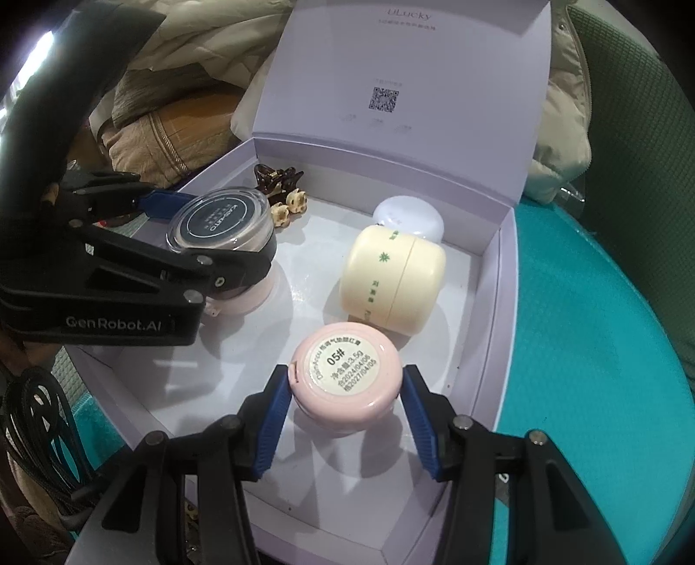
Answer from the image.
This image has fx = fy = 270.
<question>Does the pink compact span more than 4 in in width? Write 1 for yes and 0 for no.</question>
<answer>0</answer>
<question>Toward the pink compact: must the small jar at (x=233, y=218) shift left or right in the frame?</question>
<answer>right</answer>
<question>The direction from the pink compact to the small jar in the image: down or up?</question>
<answer>up</answer>
